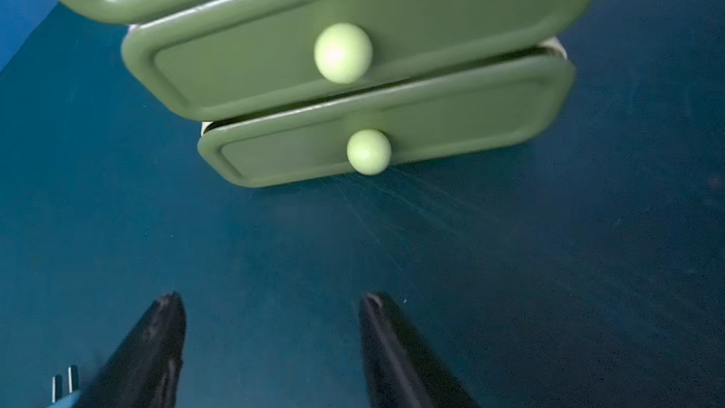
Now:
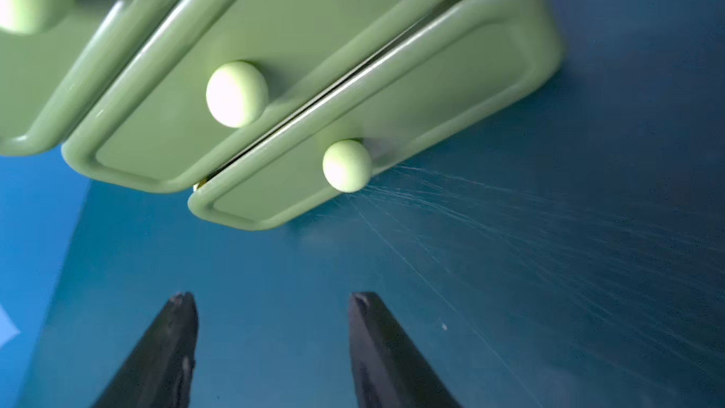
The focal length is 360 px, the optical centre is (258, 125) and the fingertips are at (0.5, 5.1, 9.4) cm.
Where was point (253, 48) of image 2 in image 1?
[372, 22]
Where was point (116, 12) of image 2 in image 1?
out of view
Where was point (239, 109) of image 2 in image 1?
[345, 67]
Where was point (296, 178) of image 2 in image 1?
[304, 149]
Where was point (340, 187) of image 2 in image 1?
[361, 167]
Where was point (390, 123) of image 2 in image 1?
[415, 129]
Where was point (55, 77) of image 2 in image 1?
out of view
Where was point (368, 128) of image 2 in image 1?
[401, 126]
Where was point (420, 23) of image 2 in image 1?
[494, 59]
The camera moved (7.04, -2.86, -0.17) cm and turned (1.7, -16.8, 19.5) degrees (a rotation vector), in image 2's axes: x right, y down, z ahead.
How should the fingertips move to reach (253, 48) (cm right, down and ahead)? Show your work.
Same point in image 1: (372, 22)
Lens distortion: small
Corrected for the turn = (372, 22) rotated by (-1.7, 16.8, -19.5) degrees = (452, -35)
Shift in x = 452 - 253 = 199 px
Pixels from centre = 452 - 258 = 194 px
Depth = (focal length * move right - pixels from centre * move ahead) / shift = (360 * 7.04 - 194 * (-0.17)) / 199 = (2534.4 - (-32.98)) / 199 = 2567.38 / 199 = 12.9 cm
Right of the camera: about -0.2 cm
Down from the camera: about -2.6 cm
Offset = (right, down, depth) - fingertips = (-0.2, -2.6, 12.9) - (0.5, 5.1, 9.4) = (-0.7, -7.7, 3.5) cm
Between the fingers? no
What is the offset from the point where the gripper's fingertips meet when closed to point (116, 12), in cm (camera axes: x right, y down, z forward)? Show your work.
Same point in image 1: out of view, so can't triangulate
Depth by eye: about 10.8 cm
Right of the camera: about -4.3 cm
Down from the camera: about -3.2 cm
Offset = (right, down, depth) - fingertips = (-4.3, -3.2, 10.8) - (0.5, 5.1, 9.4) = (-4.8, -8.3, 1.4) cm
Between the fingers? no
